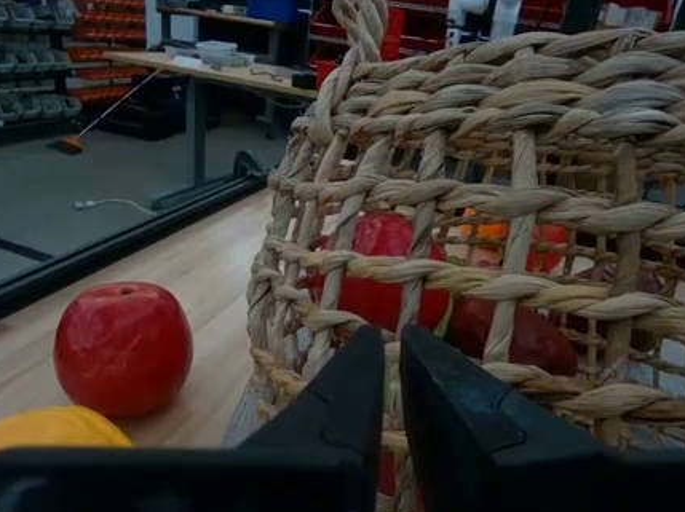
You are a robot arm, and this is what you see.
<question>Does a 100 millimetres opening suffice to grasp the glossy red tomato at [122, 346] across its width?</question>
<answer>Yes.</answer>
